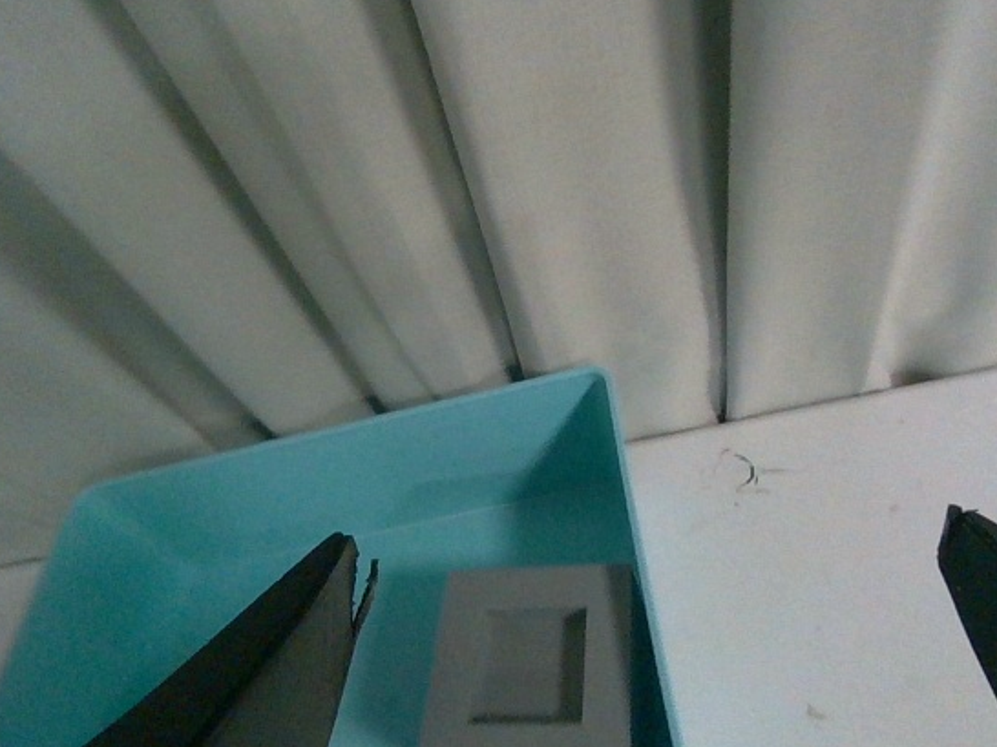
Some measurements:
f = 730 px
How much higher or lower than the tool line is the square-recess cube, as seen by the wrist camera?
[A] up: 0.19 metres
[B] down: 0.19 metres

B

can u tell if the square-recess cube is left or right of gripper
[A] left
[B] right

A

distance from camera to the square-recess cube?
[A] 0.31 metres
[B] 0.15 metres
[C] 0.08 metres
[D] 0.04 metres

A

